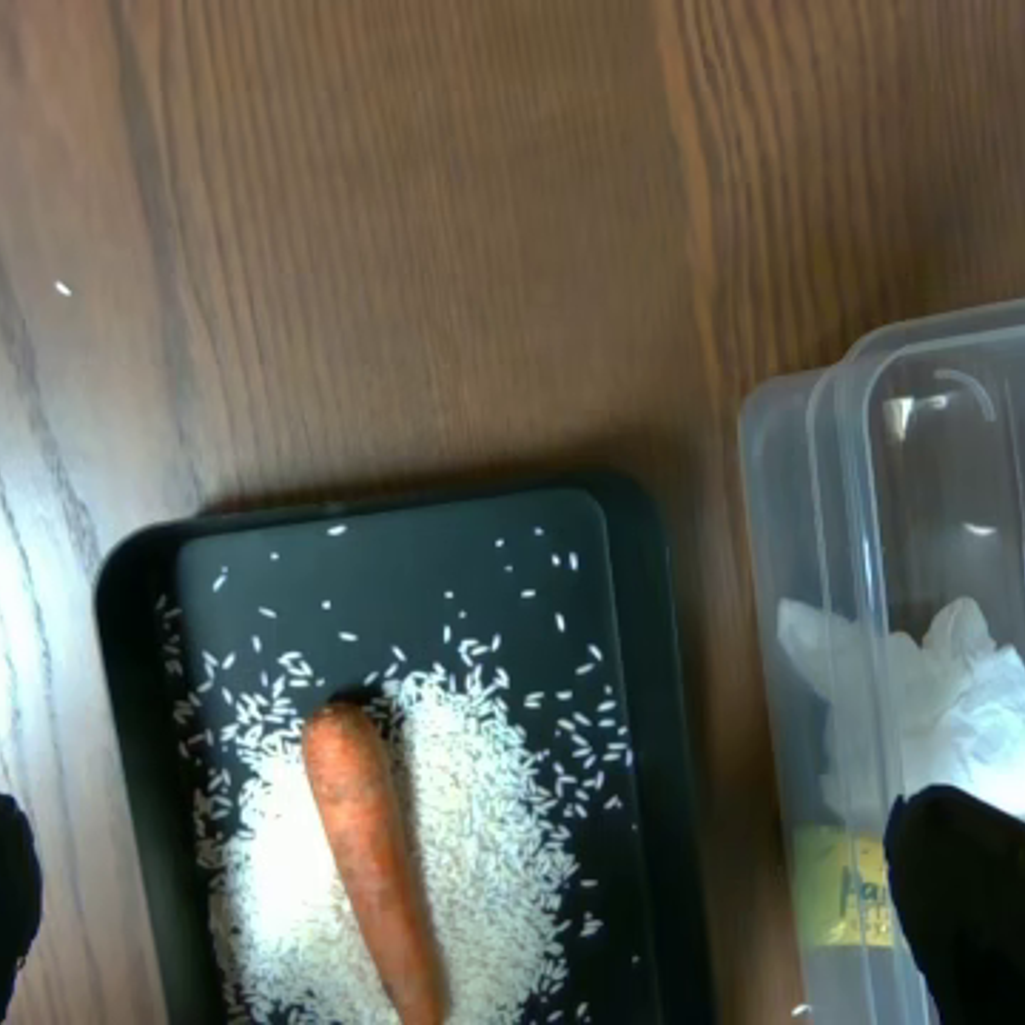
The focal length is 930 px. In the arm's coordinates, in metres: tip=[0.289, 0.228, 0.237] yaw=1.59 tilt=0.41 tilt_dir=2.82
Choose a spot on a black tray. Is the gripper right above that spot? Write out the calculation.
Black tray: at (414, 550)
Where the gripper would land: (357, 556)
Gap right in the picture ≈ 0.021 m
Gap up in the picture ≈ 0.003 m
Picture right, in the arm's axes = (cos(yaw), sin(yaw)) = (cos(1.59), sin(1.59)) = (-0.019, 1.000)
Picture up, in the arm's axes = (-sin(yaw), cos(yaw)) = (-1.000, -0.019)
Move = gap right * picture right + gap up * picture up = 0.021 * (-0.019, 1.000) + 0.003 * (-1.000, -0.019) = (-0.003, 0.021) m
Goal = tip + move = (0.289, 0.228) + (-0.003, 0.021) = (0.286, 0.249) m
Distance to move = sqrt((-0.003)^2 + 0.021^2) = 0.021 m
Lined up (within 0.02 m)? 0.021 >= 0.02, so no
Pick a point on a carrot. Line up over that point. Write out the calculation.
Carrot: at (345, 758)
Where the gripper would land: (357, 556)
Gap right in the picture ≈ -0.004 m
Gap up in the picture ≈ -0.067 m
Picture right, in the arm's axes = (cos(yaw), sin(yaw)) = (cos(1.59), sin(1.59)) = (-0.019, 1.000)
Picture up, in the arm's axes = (-sin(yaw), cos(yaw)) = (-1.000, -0.019)
Move = gap right * picture right + gap up * picture up = -0.004 * (-0.019, 1.000) + (-0.067) * (-1.000, -0.019) = (0.067, -0.003) m
Goal = tip + move = (0.289, 0.228) + (0.067, -0.003) = (0.356, 0.225) m
Distance to move = sqrt(0.067^2 + (-0.003)^2) = 0.067 m
Lined up before the move (within 0.02 m)? 0.067 >= 0.02, so no
